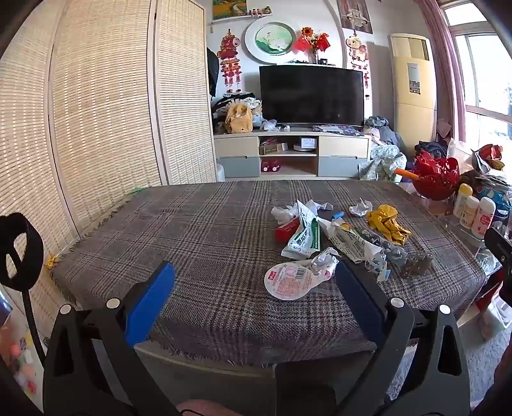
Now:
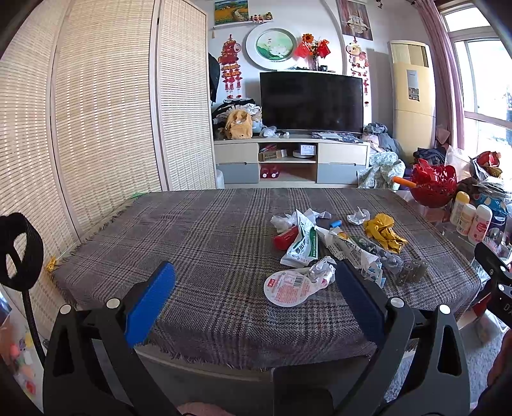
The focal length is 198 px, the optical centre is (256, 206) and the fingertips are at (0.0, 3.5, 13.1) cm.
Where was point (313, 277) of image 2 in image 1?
[315, 270]
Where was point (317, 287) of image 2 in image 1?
[320, 279]
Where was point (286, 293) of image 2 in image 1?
[287, 286]
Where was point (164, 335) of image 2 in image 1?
[163, 330]
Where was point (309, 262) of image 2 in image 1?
[311, 254]
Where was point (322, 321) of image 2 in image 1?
[325, 315]
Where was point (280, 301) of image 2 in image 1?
[281, 294]
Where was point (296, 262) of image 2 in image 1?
[298, 254]
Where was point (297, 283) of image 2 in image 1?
[299, 275]
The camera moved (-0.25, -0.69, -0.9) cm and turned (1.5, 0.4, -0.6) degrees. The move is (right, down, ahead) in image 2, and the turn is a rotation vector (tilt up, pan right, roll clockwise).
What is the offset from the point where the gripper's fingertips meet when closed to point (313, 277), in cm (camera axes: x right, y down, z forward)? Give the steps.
Match in image 1: (315, 270)
Lens distortion: small
Without the rotation = (315, 270) rotated by (-1.5, -0.4, 0.6) degrees = (313, 276)
Disparity in y = 276 - 277 = -1 px, too small to triangulate
Estimated depth ≈ 27.4 cm
Right of the camera ≈ 8.5 cm
Down from the camera ≈ 10.7 cm
Offset = (right, down, depth) - fingertips = (8.5, 10.7, 27.4) - (0.0, 3.5, 13.1) = (8.5, 7.2, 14.3) cm
Between the fingers? no
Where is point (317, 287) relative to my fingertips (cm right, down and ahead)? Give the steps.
Match in image 1: (320, 279)
Lens distortion: small
Without the rotation = (320, 279) rotated by (-1.5, -0.4, 0.6) degrees = (318, 285)
Disparity in y = 285 - 287 = -2 px, too small to triangulate
Estimated depth ≈ 24.3 cm
Right of the camera ≈ 8.3 cm
Down from the camera ≈ 10.9 cm
Offset = (right, down, depth) - fingertips = (8.3, 10.9, 24.3) - (0.0, 3.5, 13.1) = (8.3, 7.4, 11.2) cm
Between the fingers? no
